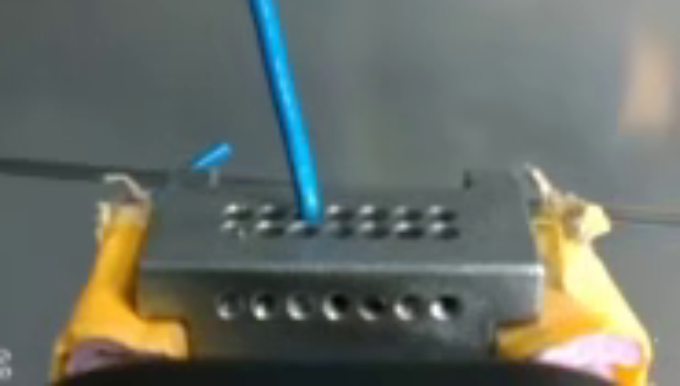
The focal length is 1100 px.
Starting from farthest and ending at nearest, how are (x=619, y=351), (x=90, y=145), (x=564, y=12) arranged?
1. (x=90, y=145)
2. (x=564, y=12)
3. (x=619, y=351)

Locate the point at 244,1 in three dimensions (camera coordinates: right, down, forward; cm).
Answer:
(-2.2, -4.4, 25.4)

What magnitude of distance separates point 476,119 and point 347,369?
6.46 inches

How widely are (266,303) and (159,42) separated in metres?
0.15

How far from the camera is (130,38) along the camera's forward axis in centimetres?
26.4

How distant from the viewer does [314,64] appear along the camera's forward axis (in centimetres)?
25.3

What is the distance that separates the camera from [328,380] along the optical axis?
0.09 meters

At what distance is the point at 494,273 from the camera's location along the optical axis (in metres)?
0.12

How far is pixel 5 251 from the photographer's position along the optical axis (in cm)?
29.0

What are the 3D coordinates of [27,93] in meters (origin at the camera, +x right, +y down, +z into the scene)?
(-0.078, -0.025, 0.276)

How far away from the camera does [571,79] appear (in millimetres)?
238

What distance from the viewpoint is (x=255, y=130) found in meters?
0.26

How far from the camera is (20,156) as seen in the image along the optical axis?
28.1 centimetres

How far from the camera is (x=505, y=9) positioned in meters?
0.24

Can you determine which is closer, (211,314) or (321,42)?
(211,314)

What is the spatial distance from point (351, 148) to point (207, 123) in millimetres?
36

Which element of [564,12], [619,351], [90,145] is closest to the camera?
[619,351]

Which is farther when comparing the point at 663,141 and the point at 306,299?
the point at 663,141

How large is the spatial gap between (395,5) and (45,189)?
10.3 centimetres

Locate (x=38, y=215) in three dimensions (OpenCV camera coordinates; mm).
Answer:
(-78, 6, 284)

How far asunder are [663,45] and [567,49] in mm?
20

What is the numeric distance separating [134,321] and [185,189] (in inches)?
0.74

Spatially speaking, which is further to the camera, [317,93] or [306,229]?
[317,93]
